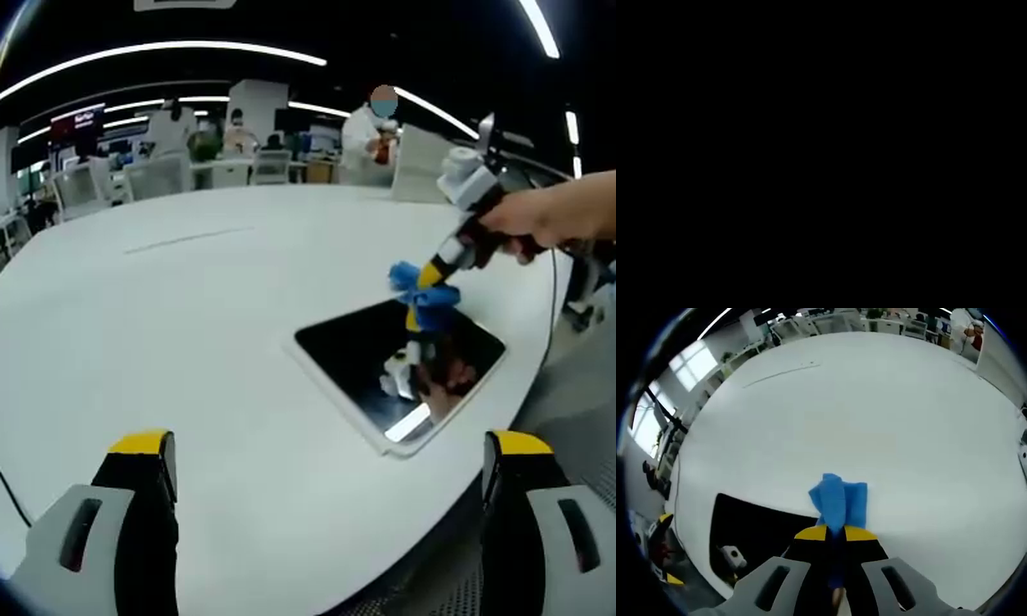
<question>Out of pixel <781, 411> and the blue cleaning cloth seen at <839, 503>, which one is the farther away? Reply in plain English.</question>
<answer>Probably pixel <781, 411>.</answer>
<question>How far from the camera would you say pixel <932, 432> is? Answer in inches. Reply in plain English.</question>
<answer>About 6.1 inches.</answer>
<question>how far apart the white bench seen at <872, 411> and the blue cleaning cloth seen at <839, 503>
Answer in inches. Reply in plain English.</question>
<answer>Estimated: 6.0 inches.</answer>
